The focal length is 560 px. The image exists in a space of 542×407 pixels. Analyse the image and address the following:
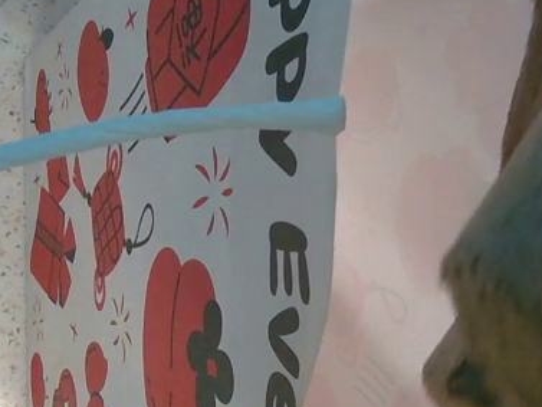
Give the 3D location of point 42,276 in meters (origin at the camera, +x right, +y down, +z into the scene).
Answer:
(-0.104, 0.034, 0.255)

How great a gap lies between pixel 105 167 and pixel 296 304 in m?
0.101

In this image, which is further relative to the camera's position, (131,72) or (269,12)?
(131,72)

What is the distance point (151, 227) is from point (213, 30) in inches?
2.16

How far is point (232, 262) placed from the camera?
4.66 inches

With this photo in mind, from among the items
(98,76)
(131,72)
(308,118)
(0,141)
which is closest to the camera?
(308,118)

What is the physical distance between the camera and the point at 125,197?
16.6 centimetres

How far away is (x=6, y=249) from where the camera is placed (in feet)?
0.982

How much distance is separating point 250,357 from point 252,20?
68 millimetres

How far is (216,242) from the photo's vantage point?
0.406ft

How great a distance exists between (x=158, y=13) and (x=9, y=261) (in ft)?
0.670

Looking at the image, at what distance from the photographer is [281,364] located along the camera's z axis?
103 mm

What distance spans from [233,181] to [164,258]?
3.8 cm

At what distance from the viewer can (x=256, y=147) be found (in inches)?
4.36

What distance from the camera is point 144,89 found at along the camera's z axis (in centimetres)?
15.7

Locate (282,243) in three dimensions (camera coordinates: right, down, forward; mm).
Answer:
(2, 8, 103)

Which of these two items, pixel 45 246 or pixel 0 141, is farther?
pixel 0 141

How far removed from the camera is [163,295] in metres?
0.145

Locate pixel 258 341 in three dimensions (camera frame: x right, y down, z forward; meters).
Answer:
(-0.003, 0.027, 0.110)

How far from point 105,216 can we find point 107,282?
0.069 feet

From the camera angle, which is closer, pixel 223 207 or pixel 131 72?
pixel 223 207

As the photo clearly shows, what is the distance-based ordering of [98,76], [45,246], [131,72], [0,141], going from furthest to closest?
1. [0,141]
2. [45,246]
3. [98,76]
4. [131,72]

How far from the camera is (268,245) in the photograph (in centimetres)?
10.7
